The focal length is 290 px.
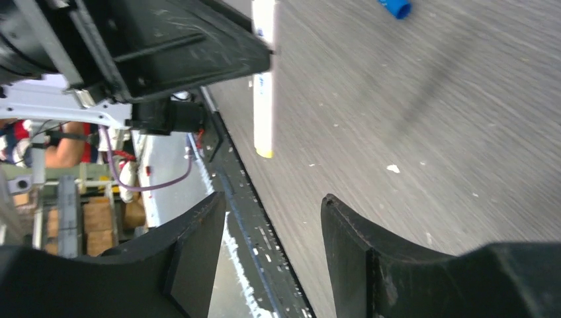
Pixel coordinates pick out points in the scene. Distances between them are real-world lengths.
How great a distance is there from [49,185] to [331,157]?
4.569 m

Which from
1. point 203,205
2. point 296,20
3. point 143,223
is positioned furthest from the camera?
point 143,223

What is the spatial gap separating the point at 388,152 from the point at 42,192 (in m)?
4.602

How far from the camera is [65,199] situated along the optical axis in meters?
3.554

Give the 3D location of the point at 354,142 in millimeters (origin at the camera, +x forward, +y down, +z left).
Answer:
(294, -20, -80)

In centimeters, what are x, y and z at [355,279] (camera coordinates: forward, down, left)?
(8.3, 3.4, -2.3)

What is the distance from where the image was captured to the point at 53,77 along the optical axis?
418mm

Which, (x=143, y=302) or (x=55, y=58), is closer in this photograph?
(x=143, y=302)

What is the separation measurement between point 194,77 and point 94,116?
386 millimetres

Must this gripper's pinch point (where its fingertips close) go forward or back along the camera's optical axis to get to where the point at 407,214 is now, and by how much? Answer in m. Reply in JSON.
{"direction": "forward", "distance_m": 0.100}

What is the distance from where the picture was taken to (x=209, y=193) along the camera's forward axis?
22.59 inches

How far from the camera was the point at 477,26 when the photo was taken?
0.207 metres

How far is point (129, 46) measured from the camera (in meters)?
0.149

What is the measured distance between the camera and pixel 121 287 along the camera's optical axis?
52 millimetres

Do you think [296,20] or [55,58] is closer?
[55,58]

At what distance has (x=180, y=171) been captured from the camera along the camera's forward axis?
0.711 metres

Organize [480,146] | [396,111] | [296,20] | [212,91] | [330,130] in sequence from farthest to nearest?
[212,91] → [296,20] → [330,130] → [396,111] → [480,146]

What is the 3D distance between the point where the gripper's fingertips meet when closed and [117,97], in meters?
0.099

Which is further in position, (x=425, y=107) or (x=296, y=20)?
(x=296, y=20)

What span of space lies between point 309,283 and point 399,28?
0.291m

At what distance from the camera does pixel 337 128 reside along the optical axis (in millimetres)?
314

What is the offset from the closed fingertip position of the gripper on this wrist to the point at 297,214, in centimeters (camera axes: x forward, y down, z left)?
(21.7, 4.8, -2.9)

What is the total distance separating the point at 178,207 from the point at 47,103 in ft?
1.234

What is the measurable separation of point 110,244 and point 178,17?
4136 mm

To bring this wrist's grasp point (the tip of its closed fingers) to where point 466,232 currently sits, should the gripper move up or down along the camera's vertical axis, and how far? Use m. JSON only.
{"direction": "down", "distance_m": 0.035}

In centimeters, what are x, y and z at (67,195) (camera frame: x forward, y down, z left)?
(359.7, 42.1, 266.6)

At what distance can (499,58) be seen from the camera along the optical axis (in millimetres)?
196
